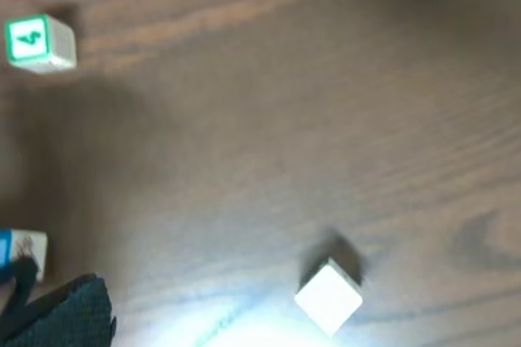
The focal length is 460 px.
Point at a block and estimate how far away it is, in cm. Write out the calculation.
Pixel: (40, 40)
Opposite edges: (37, 16), (44, 72)
Apparent span = √((44 - 37)² + (72 - 16)²) = 56 px
Physical span ≈ 3.9 cm
Distance = focal length · physical span / apparent span = 460 · 3.9 / 56 = 32.0 cm
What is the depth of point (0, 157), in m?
0.328
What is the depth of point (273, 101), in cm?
32.3
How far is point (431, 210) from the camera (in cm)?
31.3
